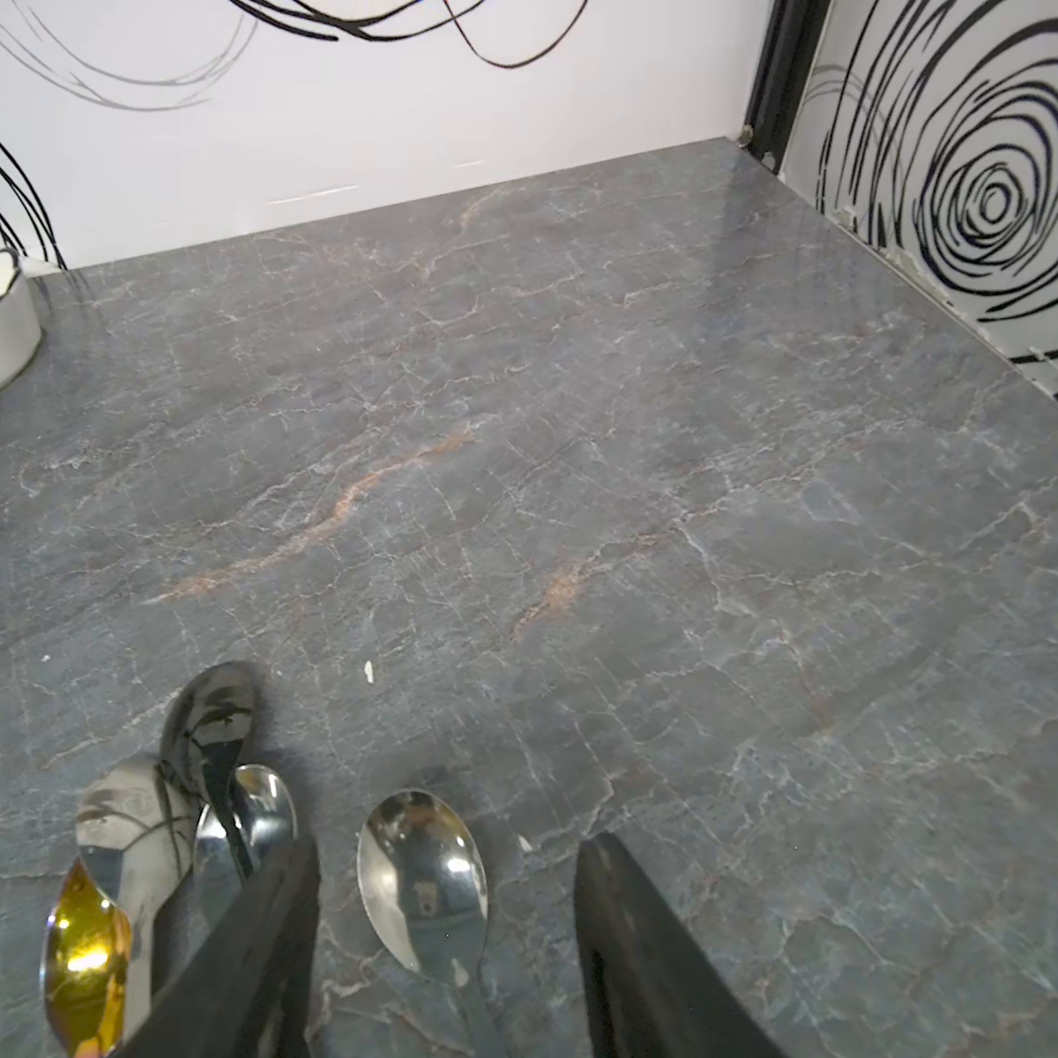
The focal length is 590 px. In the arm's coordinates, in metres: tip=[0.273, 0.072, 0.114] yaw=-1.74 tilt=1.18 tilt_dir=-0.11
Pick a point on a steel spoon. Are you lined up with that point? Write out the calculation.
Steel spoon: at (421, 878)
Spot straight below the gripper: (501, 962)
Gap right in the image ≈ -0.021 m
Gap up in the image ≈ 0.019 m
Image right, in the arm's axes = (cos(yaw), sin(yaw)) = (cos(-1.74), sin(-1.74)) = (-0.168, -0.986)
Image up, in the arm's axes = (-sin(yaw), cos(yaw)) = (0.986, -0.168)
Move = gap right · image right + gap up · image up = -0.021 · (-0.168, -0.986) + 0.019 · (0.986, -0.168) = (0.022, 0.018) m
Target = tip + move = (0.273, 0.072) + (0.022, 0.018) = (0.295, 0.090) m
Distance to move = √(0.022² + 0.018²) = 0.028 m
Lined up (within 0.02 m)? 0.028 ≥ 0.02, so no
